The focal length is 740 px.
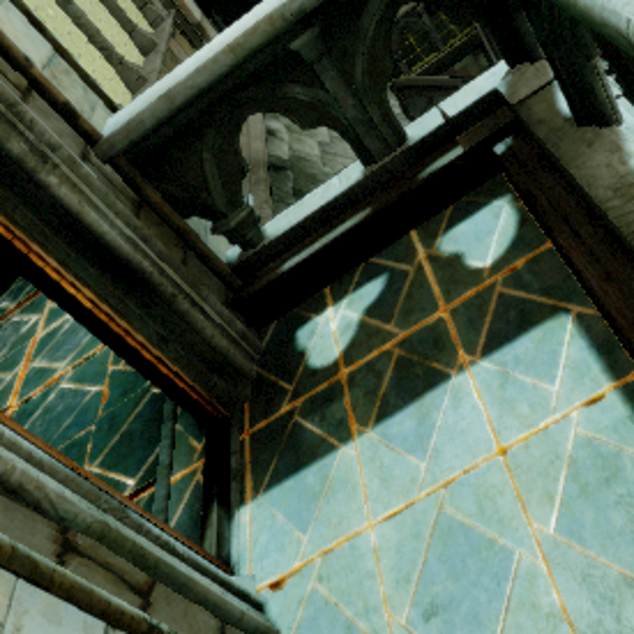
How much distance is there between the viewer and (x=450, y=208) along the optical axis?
4196 millimetres

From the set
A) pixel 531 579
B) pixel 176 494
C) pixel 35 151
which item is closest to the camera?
pixel 531 579

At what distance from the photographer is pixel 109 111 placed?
452cm

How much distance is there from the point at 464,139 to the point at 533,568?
8.57 ft

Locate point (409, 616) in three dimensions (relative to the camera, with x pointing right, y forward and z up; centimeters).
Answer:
(32, 243, -104)

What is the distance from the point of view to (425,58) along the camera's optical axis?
58.6ft

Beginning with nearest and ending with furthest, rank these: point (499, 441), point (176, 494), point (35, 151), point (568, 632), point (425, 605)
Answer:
1. point (568, 632)
2. point (425, 605)
3. point (499, 441)
4. point (35, 151)
5. point (176, 494)

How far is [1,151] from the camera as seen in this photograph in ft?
11.6

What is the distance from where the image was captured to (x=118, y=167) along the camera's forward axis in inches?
164

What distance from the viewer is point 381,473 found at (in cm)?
303

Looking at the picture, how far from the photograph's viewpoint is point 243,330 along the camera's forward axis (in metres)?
4.29

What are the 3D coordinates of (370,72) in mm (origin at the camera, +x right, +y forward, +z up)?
(317, 4102, 1263)

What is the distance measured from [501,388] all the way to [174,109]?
221 cm

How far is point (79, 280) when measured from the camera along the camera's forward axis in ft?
12.1

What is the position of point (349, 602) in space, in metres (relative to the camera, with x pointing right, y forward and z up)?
(0.13, 2.65, -1.07)

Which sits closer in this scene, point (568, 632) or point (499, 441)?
point (568, 632)

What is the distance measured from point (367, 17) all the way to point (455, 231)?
113cm

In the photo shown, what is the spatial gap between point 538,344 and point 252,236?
2084mm

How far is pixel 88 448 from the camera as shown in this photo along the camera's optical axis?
5.27 metres

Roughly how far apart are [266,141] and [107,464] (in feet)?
13.2

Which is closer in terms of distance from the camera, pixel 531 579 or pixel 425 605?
pixel 531 579

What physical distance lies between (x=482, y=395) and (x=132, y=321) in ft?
5.96

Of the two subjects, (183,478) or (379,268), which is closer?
(183,478)
